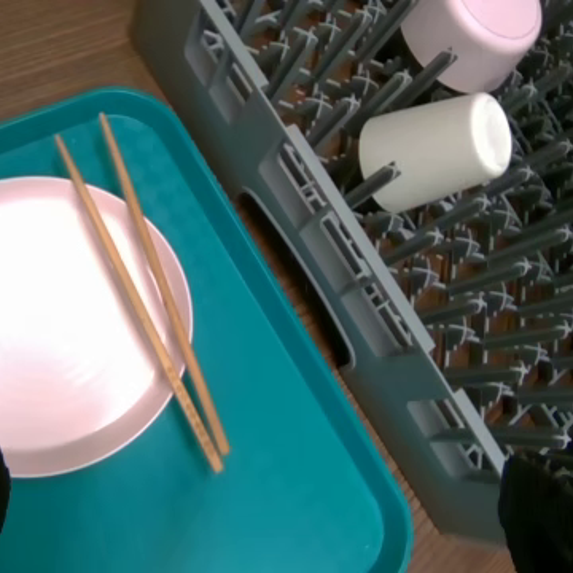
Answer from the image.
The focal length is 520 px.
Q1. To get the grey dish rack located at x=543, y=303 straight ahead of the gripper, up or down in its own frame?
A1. Down.

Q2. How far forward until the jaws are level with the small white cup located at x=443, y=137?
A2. About 276 millimeters.

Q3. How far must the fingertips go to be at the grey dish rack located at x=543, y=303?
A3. About 414 millimeters.

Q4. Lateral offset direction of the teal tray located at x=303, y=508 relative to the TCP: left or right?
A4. Right.

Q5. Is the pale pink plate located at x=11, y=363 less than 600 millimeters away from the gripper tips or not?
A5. Yes.

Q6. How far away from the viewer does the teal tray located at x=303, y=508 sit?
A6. About 363 millimeters.

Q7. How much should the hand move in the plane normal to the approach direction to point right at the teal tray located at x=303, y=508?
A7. Right: 34 millimeters and down: 227 millimeters.

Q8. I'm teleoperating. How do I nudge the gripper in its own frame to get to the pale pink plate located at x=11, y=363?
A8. Left: 151 millimeters, down: 111 millimeters and forward: 195 millimeters.

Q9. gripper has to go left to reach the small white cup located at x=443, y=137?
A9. No.

